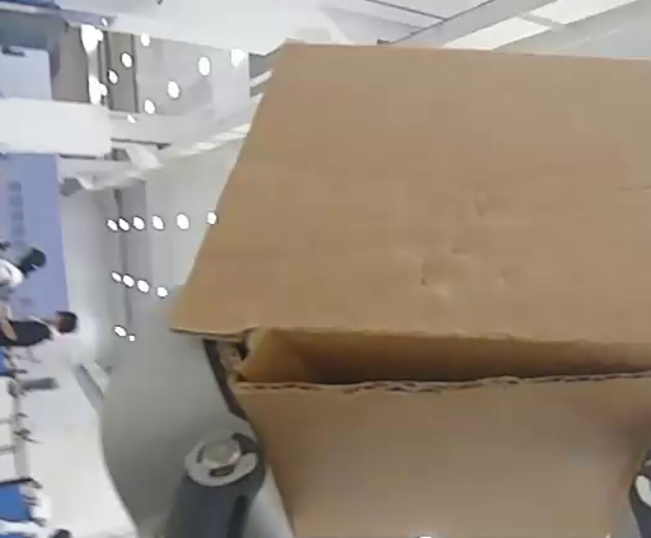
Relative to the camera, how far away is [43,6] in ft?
22.31

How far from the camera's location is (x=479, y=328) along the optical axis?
0.278 ft

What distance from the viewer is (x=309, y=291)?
0.308 feet

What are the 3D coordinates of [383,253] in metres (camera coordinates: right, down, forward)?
(0.009, -0.002, 0.097)

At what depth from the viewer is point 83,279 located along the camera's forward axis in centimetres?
809.0

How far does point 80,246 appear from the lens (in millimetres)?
8063

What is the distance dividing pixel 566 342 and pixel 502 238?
2.2 cm

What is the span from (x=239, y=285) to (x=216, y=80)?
8.11 metres

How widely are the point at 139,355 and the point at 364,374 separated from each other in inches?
1.36

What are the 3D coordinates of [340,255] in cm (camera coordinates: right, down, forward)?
(0.2, -0.2, 9.8)

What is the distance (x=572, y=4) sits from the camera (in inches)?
201.87

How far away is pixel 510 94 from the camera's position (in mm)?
121

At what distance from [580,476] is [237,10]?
7802mm

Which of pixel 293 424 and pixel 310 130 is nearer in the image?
pixel 293 424

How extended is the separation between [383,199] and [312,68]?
1.67 inches

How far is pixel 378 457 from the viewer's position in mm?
102

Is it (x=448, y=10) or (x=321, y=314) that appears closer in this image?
(x=321, y=314)

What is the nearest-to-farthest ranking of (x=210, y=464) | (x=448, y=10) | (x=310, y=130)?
(x=210, y=464), (x=310, y=130), (x=448, y=10)

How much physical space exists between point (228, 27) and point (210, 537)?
25.764 ft

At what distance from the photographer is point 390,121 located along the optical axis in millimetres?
119

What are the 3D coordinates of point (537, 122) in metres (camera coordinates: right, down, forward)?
(0.040, -0.028, 0.115)

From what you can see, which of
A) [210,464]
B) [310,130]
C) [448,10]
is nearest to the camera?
[210,464]
